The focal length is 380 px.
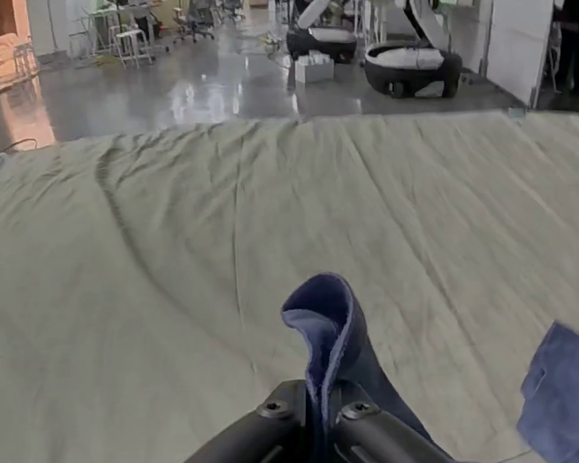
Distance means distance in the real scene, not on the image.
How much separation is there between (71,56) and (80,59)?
353 mm

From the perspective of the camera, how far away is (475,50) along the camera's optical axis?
3.153 metres

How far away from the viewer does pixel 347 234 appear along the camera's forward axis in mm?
481

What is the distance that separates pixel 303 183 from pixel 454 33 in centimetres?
396.8

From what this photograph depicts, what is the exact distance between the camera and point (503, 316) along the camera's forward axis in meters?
0.351

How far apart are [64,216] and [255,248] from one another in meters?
0.329

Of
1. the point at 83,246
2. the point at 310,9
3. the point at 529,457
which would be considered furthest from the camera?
the point at 310,9

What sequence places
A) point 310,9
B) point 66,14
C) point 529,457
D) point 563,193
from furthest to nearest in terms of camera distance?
point 66,14 → point 310,9 → point 563,193 → point 529,457

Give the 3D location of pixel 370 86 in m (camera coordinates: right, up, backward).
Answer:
(0.652, 1.199, -2.945)

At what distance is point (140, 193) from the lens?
58.9 centimetres

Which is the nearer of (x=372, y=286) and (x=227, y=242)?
(x=372, y=286)

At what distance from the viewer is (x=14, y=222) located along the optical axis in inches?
21.05

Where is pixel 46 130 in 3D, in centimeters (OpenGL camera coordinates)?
(-206.7, 82.9, -276.0)

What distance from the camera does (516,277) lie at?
1.302 ft

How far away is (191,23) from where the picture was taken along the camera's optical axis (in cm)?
545.0

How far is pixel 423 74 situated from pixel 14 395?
279.9cm

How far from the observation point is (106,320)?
369 millimetres

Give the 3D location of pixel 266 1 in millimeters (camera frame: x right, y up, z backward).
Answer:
(-448, 3924, -5752)

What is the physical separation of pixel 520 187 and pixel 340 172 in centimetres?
31.2

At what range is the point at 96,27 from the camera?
210.74 inches

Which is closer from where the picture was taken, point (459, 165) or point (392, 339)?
point (392, 339)

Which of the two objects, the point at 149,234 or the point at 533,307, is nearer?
the point at 533,307

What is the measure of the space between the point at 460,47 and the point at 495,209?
3793 millimetres
